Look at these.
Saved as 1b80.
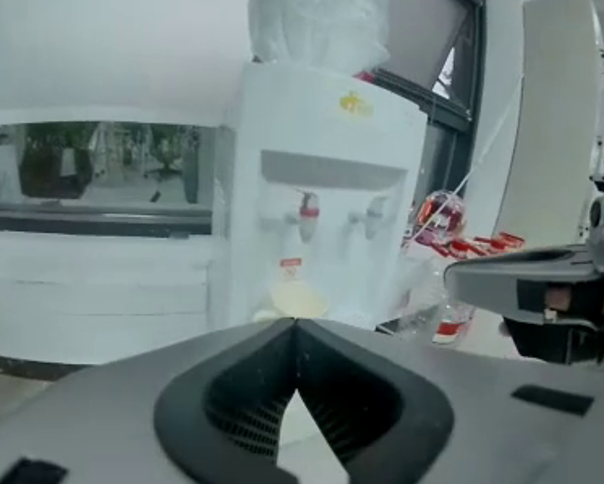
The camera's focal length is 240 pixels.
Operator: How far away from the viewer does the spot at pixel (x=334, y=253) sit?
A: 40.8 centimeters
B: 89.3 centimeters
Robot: A
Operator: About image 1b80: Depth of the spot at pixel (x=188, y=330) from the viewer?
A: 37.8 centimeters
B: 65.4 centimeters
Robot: B
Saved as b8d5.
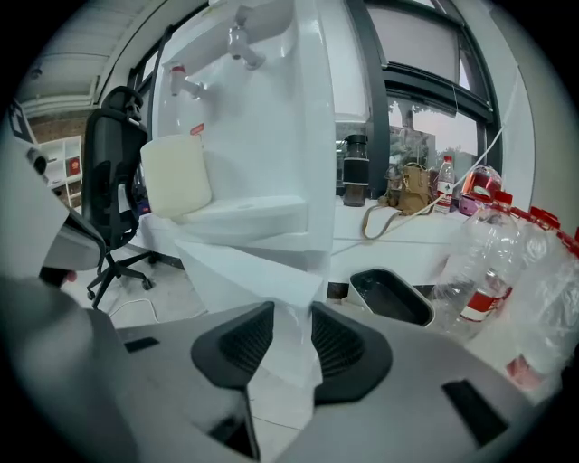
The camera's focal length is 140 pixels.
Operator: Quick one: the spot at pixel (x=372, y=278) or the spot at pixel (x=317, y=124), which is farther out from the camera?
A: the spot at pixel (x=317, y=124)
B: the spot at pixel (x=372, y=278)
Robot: B
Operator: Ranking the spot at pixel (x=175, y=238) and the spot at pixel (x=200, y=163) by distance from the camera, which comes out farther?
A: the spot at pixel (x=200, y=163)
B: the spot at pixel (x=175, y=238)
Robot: B
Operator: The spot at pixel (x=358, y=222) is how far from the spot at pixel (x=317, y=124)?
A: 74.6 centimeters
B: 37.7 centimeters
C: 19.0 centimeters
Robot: B
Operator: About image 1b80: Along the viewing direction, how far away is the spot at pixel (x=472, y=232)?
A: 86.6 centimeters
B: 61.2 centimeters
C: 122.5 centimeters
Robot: C
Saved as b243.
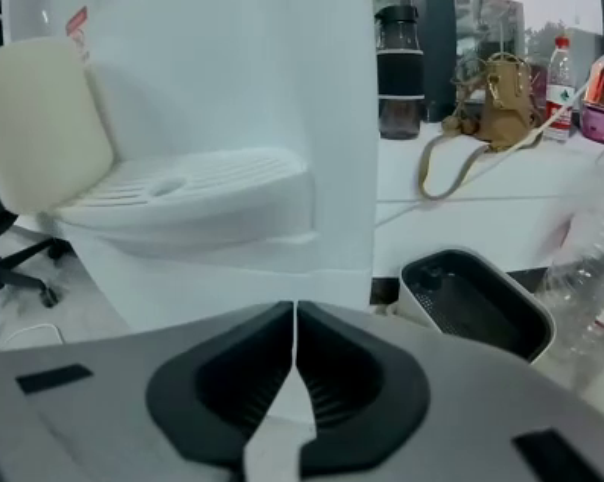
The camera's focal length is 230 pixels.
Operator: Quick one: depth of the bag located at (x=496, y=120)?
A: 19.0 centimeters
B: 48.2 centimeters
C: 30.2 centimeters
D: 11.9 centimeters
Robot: C
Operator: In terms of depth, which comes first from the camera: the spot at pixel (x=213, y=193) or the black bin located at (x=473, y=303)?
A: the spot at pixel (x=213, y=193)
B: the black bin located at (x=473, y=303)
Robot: A
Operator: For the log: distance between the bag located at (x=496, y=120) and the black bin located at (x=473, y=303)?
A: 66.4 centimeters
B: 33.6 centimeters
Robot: B
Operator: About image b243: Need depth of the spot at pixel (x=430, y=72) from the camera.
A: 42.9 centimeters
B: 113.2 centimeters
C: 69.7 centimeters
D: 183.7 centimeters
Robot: A
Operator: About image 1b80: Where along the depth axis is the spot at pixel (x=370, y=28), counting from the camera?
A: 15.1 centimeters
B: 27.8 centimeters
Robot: B
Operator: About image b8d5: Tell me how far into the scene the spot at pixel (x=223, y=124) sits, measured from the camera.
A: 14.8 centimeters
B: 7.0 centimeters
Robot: A
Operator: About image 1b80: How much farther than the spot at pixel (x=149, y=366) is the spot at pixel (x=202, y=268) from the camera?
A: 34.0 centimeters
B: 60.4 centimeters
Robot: B
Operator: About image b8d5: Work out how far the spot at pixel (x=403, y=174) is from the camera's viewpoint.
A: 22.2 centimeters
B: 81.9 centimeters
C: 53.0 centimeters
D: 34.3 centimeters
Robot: D
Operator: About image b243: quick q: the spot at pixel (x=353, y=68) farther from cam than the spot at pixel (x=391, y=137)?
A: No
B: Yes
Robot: A
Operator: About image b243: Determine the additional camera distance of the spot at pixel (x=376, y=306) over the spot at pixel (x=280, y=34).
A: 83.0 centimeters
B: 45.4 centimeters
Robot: B
